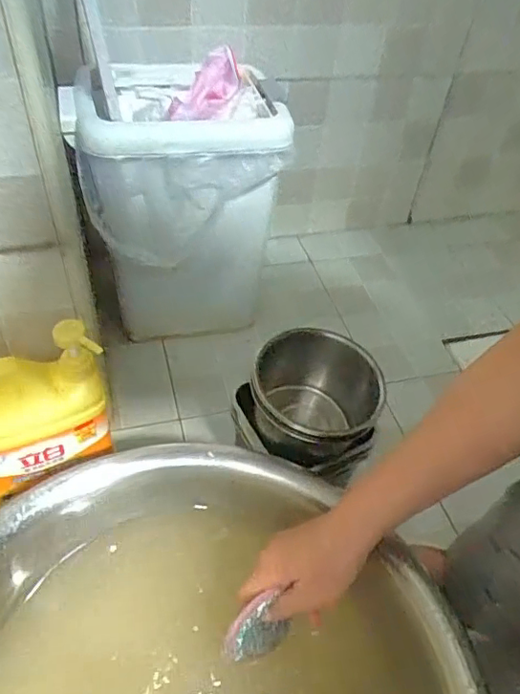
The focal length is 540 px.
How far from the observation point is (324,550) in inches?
16.46

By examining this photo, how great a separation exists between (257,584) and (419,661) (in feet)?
0.578

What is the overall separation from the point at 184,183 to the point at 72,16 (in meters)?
0.399

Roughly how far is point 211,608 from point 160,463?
14.5 cm

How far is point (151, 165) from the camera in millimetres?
616

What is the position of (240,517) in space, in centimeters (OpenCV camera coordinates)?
(-2.0, 17.7, 55.9)

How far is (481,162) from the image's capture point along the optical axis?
42.33 inches

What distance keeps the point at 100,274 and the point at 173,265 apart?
0.312 feet

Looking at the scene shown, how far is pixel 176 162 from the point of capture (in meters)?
0.616

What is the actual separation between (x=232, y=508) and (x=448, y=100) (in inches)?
31.78

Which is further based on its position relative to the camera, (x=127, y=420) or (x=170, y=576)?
(x=127, y=420)

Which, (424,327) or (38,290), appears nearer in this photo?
(38,290)

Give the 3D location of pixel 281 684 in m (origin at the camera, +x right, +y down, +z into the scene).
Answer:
(0.019, 0.297, 0.473)

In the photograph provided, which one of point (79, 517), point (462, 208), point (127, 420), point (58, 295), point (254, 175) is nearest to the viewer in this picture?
point (79, 517)

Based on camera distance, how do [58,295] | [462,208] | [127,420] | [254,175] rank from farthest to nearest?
[462,208] > [127,420] > [254,175] > [58,295]

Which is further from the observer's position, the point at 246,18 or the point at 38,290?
the point at 246,18

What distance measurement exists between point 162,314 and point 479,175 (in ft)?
2.381

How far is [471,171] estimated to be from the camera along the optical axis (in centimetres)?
108.1

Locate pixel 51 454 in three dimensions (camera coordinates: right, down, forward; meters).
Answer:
(-0.218, 0.112, 0.562)

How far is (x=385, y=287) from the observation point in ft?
3.312

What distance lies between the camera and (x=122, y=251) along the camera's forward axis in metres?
0.686

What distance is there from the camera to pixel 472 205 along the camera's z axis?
3.691 ft

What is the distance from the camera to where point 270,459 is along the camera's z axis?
21.79 inches
